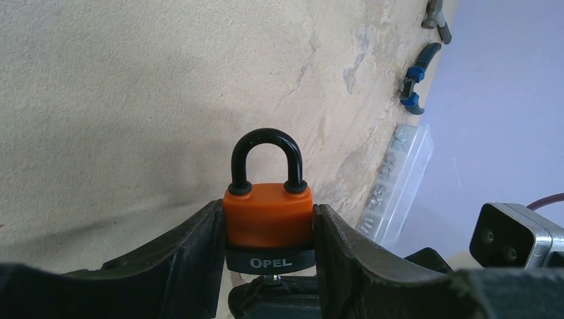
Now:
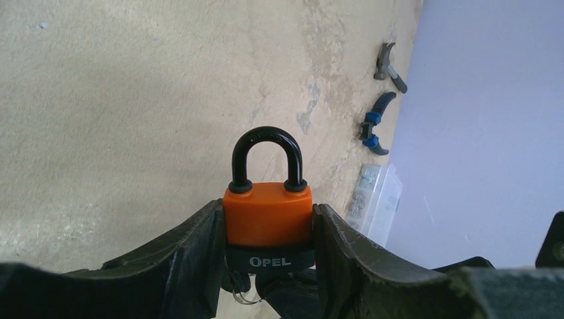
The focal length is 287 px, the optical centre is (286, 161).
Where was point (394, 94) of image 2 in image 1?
[439, 46]
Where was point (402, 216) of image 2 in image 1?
[428, 178]
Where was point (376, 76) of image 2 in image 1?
[424, 24]
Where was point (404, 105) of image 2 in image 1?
[443, 57]
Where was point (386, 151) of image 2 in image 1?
[422, 111]
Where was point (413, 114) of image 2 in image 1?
[452, 69]
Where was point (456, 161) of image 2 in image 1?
[495, 122]
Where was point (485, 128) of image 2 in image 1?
[535, 87]
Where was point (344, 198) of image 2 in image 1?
[376, 160]
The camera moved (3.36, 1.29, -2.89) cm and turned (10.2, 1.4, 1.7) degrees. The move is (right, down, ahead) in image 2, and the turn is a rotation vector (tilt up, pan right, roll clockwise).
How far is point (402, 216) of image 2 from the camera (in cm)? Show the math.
In image 1: (428, 178)
Lens distortion: small
Without the rotation = (428, 178) rotated by (-10.2, -1.4, -1.7) degrees = (424, 226)
Disparity in x = 424 − 402 = 22 px
Pixels from centre = 424 − 286 = 138 px
Depth = (focal length × move right − pixels from centre × move ahead) ÷ disparity = (287 × 3.36 − 138 × (-2.89)) ÷ 22 = (964.32 − (-398.82)) ÷ 22 = 1363.14 ÷ 22 = 62.0 cm
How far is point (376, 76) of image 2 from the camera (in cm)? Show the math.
In image 1: (424, 24)
Lens distortion: small
Without the rotation = (424, 24) rotated by (-10.2, -1.4, -1.7) degrees = (404, 80)
Disparity in x = 404 − 376 = 28 px
Pixels from centre = 404 − 286 = 118 px
Depth = (focal length × move right − pixels from centre × move ahead) ÷ disparity = (287 × 3.36 − 118 × (-2.89)) ÷ 28 = (964.32 − (-341.02)) ÷ 28 = 1305.34 ÷ 28 = 46.6 cm
